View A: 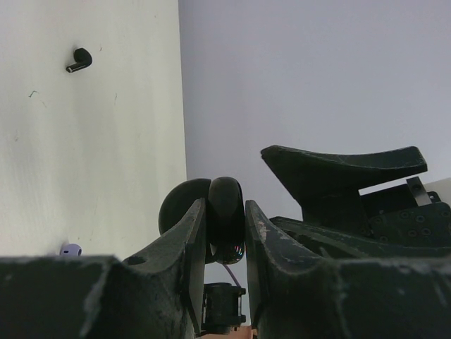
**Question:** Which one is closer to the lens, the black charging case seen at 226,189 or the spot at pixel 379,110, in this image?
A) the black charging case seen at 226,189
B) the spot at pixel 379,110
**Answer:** A) the black charging case seen at 226,189

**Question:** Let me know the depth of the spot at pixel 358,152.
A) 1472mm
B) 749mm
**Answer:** B) 749mm

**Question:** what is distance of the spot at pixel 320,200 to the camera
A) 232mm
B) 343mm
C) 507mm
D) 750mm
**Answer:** A) 232mm

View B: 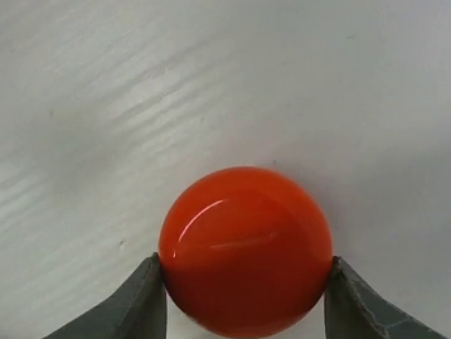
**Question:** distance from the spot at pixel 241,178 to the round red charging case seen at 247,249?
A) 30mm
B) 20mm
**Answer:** B) 20mm

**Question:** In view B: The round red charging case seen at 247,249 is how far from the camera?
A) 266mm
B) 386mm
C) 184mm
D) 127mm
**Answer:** D) 127mm

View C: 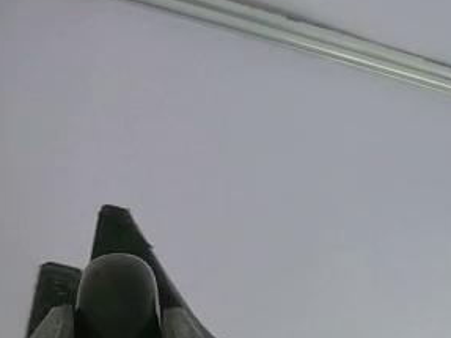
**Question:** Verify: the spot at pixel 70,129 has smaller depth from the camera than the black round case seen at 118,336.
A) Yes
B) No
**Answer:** B) No

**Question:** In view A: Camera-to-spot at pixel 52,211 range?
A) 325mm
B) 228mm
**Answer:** B) 228mm

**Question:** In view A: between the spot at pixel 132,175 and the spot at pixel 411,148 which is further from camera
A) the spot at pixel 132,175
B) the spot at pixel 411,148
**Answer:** A) the spot at pixel 132,175

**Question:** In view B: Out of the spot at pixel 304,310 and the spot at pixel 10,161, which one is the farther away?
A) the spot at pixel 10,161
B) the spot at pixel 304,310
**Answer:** A) the spot at pixel 10,161

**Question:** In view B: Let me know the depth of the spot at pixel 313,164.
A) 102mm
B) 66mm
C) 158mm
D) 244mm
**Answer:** C) 158mm

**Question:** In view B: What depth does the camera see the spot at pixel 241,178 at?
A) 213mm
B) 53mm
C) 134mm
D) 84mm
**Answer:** C) 134mm

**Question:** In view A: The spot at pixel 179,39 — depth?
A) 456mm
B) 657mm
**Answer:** B) 657mm

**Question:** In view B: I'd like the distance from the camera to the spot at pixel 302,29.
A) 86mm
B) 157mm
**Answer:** B) 157mm

